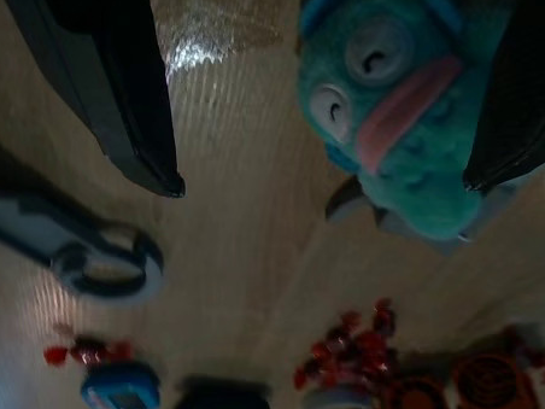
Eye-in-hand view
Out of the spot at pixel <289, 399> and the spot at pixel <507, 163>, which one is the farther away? the spot at pixel <289, 399>
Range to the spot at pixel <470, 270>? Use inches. 13.2 in
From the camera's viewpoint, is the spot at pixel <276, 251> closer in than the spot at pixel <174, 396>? yes
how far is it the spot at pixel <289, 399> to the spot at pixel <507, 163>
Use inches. 17.4 in
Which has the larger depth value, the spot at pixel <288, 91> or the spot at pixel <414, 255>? the spot at pixel <414, 255>
